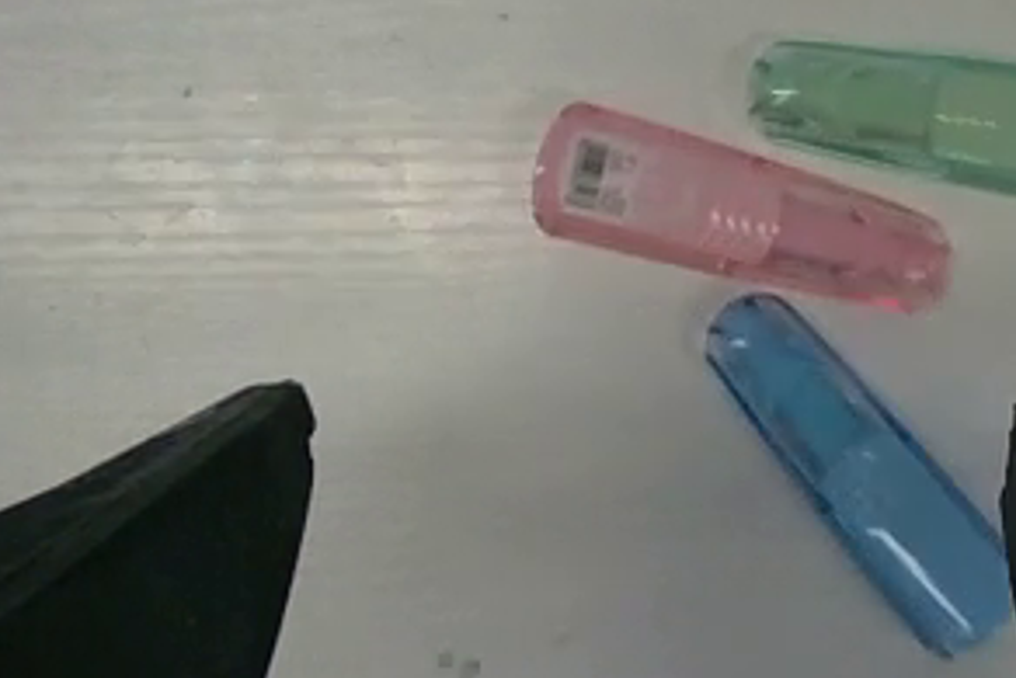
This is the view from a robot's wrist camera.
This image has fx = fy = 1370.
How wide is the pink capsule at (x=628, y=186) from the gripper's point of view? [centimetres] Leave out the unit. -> 2.4
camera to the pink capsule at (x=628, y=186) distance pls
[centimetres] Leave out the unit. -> 26.6
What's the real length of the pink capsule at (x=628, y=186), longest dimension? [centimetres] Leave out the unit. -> 8.5
